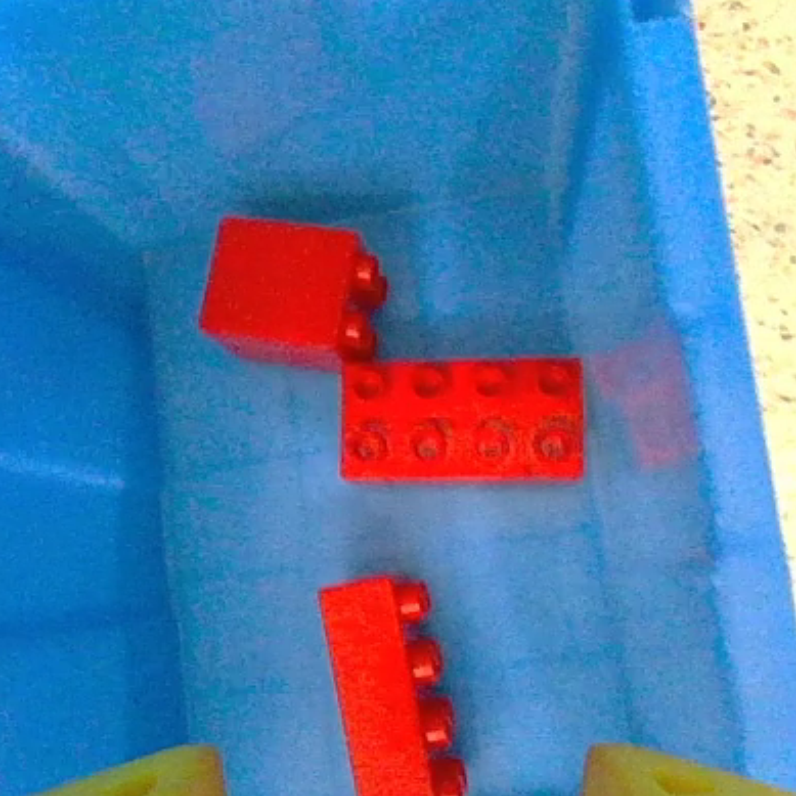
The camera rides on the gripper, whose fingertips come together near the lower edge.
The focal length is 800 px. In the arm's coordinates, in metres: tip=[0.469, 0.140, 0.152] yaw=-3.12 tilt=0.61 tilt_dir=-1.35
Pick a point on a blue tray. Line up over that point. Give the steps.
Blue tray: at (62, 522)
Going straight down, the gripper lands at: (468, 677)
Error right in the picture ~ -0.091 m
Error up in the picture ~ 0.040 m
Picture right, in the arm's axes = (cos(yaw), sin(yaw)) = (cos(-3.12), sin(-3.12)) = (-1.000, -0.022)
Picture up, in the arm's axes = (-sin(yaw), cos(yaw)) = (0.022, -1.000)
Move = error right * picture right + error up * picture up = -0.091 * (-1.000, -0.022) + 0.040 * (0.022, -1.000) = (0.092, -0.038) m
New position = tip + move = (0.469, 0.140) + (0.092, -0.038) = (0.561, 0.102) m
Distance to move = sqrt(0.092**2 + (-0.038)**2) = 0.100 m
Lined up already (within 0.02 m)? 0.100 >= 0.02, so no
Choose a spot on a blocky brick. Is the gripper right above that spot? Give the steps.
Blocky brick: at (420, 420)
Going straight down, the gripper lands at: (468, 677)
Error right in the picture ~ -0.010 m
Error up in the picture ~ 0.068 m
Picture right, in the arm's axes = (cos(yaw), sin(yaw)) = (cos(-3.12), sin(-3.12)) = (-1.000, -0.022)
Picture up, in the arm's axes = (-sin(yaw), cos(yaw)) = (0.022, -1.000)
Move = error right * picture right + error up * picture up = -0.010 * (-1.000, -0.022) + 0.068 * (0.022, -1.000) = (0.011, -0.068) m
New position = tip + move = (0.469, 0.140) + (0.011, -0.068) = (0.480, 0.072) m
Distance to move = sqrt(0.011**2 + (-0.068)**2) = 0.069 m
Lined up (within 0.02 m)? 0.069 >= 0.02, so no
